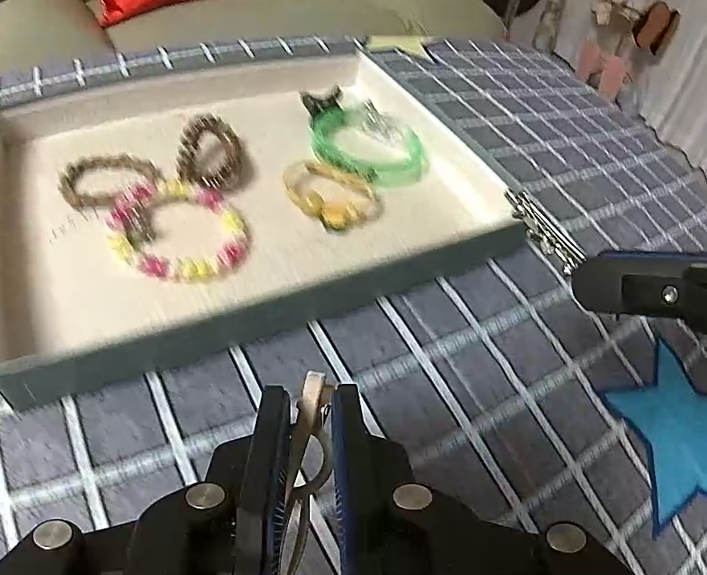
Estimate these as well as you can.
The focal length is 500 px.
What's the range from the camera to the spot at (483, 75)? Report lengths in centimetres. Roughly 47.7 centimetres
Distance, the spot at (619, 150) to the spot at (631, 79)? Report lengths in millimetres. Roughly 2011 millimetres
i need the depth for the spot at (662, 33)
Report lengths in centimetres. Roughly 162.8 centimetres
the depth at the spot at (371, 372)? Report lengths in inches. Roughly 8.8 inches
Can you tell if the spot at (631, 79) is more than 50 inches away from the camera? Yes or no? Yes
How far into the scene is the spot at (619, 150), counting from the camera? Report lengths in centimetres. Roughly 43.8 centimetres
